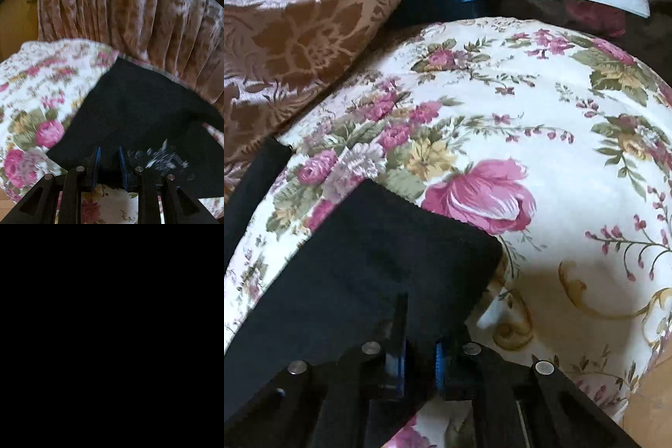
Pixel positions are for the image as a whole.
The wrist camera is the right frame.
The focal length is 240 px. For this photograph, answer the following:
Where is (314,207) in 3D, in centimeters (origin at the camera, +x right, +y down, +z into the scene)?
(-12.7, -1.7, 20.2)

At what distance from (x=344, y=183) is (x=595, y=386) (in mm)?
236

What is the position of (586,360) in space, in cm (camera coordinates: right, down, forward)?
(6.5, 5.9, 8.1)

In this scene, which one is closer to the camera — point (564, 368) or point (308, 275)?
point (564, 368)

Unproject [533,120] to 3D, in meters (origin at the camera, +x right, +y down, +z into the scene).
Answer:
(0.061, -0.073, 0.148)

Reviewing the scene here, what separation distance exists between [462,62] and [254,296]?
336 millimetres

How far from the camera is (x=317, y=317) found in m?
0.14

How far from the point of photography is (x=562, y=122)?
139 millimetres

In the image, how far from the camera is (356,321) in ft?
0.41

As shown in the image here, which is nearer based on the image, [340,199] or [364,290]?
[364,290]

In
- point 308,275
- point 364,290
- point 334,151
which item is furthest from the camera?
point 334,151

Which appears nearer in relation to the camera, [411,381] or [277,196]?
[411,381]

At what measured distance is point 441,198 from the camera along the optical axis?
5.77 inches

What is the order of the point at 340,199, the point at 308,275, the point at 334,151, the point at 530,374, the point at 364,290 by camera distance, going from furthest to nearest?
1. the point at 334,151
2. the point at 340,199
3. the point at 308,275
4. the point at 364,290
5. the point at 530,374

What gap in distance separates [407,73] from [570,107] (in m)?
0.21

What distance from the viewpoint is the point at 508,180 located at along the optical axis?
0.13 metres

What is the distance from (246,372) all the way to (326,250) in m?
0.15

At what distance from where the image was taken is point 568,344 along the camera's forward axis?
3.46 inches

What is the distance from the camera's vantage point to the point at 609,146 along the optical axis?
120 millimetres

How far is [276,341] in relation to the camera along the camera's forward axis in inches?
5.34

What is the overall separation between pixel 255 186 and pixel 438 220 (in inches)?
11.66

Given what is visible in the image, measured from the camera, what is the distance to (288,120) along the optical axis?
0.34 meters

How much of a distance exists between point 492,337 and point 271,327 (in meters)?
0.17
